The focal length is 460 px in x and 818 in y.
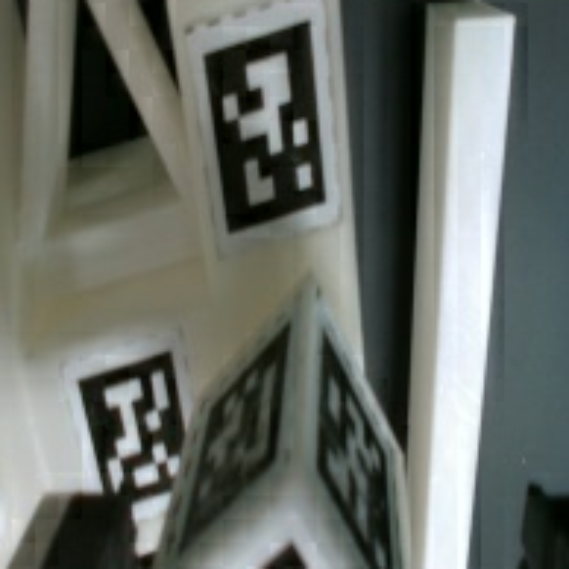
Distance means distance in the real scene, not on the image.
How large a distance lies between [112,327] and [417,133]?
13.7 centimetres

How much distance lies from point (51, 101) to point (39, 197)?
1.2 centimetres

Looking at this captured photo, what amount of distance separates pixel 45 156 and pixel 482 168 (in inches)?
5.49

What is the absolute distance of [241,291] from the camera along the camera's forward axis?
9.8 centimetres

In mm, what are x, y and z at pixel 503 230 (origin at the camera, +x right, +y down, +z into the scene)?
(98, -14, 205)

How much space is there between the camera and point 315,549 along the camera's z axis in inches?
2.48

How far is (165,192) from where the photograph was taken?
0.344 ft

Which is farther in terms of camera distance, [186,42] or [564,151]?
[564,151]

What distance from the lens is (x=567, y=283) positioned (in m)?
0.21

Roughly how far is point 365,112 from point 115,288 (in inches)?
4.65

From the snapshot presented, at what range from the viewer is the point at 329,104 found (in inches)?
3.53

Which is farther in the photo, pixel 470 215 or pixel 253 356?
pixel 470 215

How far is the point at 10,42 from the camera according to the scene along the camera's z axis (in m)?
0.10

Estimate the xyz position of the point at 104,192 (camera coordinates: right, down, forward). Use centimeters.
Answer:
(-4.2, -1.2, 11.0)

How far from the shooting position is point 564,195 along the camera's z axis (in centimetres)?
20.3

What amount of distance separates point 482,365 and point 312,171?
123 mm

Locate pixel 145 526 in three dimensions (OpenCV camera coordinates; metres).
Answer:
(-0.032, 0.032, 0.109)

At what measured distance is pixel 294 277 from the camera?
0.319 feet

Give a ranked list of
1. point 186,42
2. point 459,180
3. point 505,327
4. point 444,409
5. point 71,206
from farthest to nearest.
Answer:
point 505,327 → point 444,409 → point 459,180 → point 71,206 → point 186,42

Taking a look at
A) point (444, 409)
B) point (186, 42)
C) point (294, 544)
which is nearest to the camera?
point (294, 544)

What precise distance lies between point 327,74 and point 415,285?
0.13 metres

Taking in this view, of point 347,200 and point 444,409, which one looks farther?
point 444,409

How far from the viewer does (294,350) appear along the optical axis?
7.6cm
